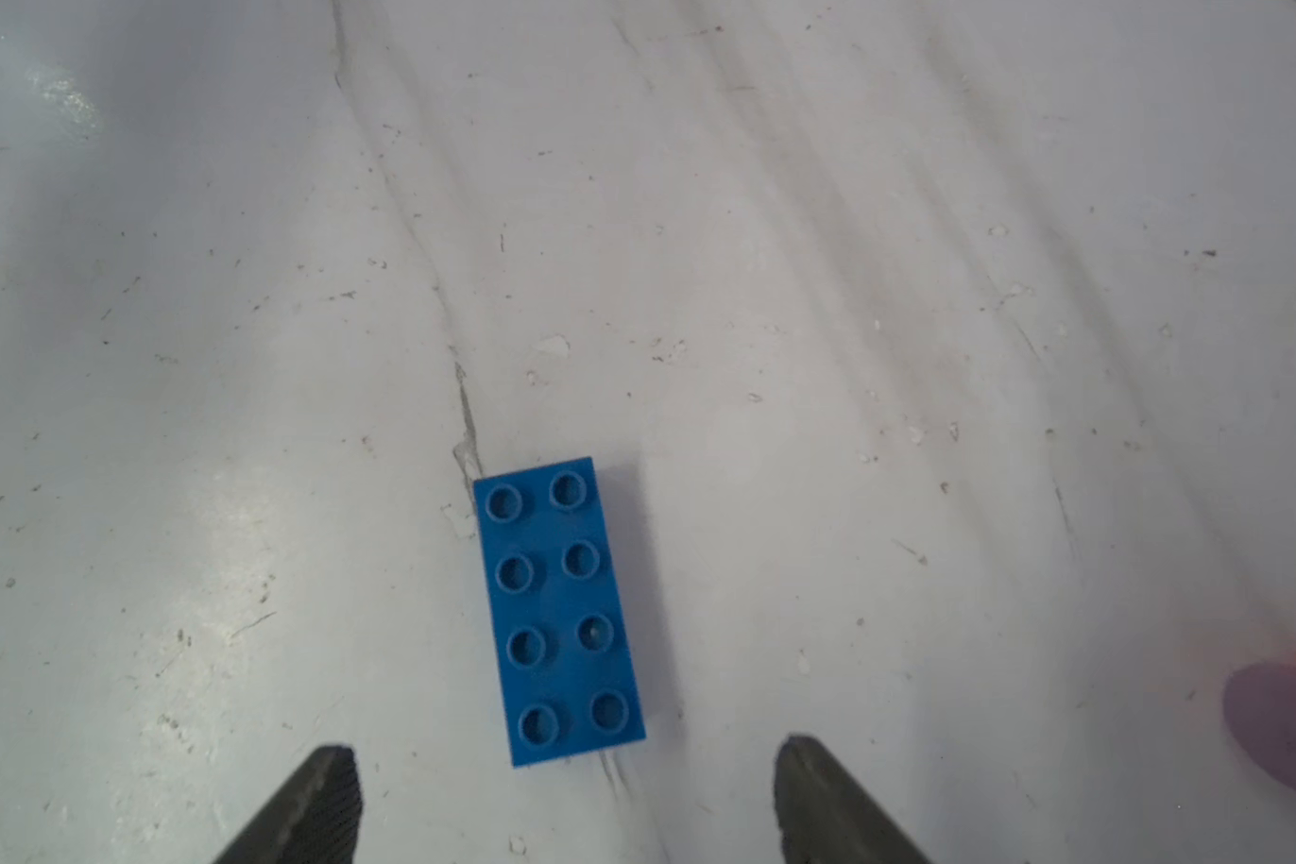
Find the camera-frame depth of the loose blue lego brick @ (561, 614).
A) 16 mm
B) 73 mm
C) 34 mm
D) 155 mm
D
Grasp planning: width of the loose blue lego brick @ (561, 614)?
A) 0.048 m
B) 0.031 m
B
